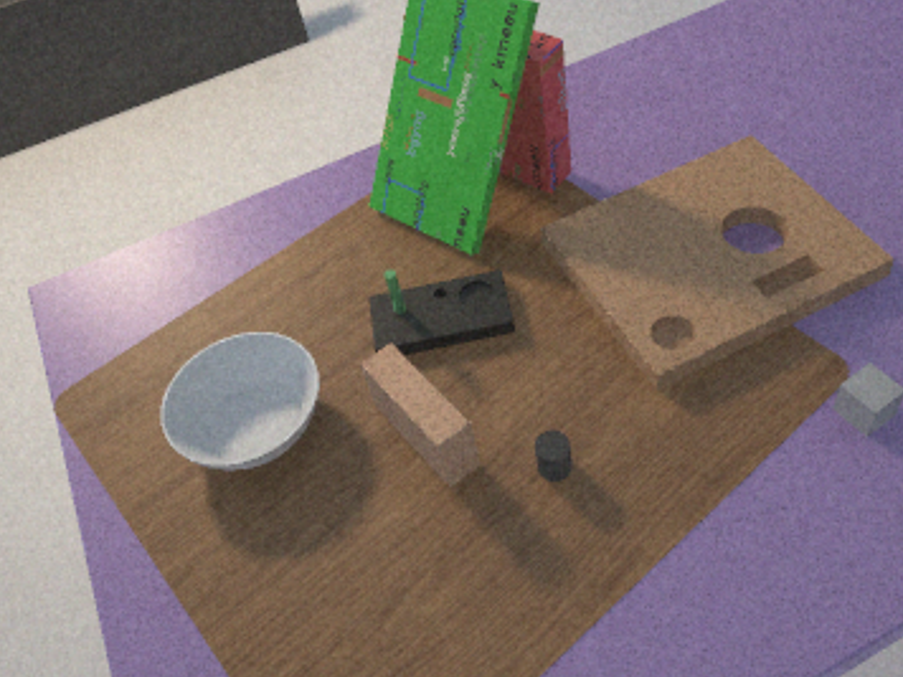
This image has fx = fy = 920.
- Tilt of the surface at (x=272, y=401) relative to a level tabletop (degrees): 0°
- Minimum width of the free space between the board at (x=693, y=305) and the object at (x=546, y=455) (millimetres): 80 mm
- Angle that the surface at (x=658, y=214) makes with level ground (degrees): 0°
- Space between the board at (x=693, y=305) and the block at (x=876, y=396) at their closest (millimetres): 66 mm
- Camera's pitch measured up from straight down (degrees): 39°
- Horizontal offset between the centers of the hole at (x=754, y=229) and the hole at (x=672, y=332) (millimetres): 118 mm
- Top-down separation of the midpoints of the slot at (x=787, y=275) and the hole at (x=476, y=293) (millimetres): 227 mm
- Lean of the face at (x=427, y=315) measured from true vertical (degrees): 90°
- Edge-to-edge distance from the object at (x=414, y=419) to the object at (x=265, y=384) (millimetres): 32 mm
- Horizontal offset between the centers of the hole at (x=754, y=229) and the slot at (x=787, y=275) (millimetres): 51 mm
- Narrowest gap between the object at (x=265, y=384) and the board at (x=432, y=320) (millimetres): 47 mm
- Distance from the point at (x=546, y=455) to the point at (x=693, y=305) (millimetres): 162 mm
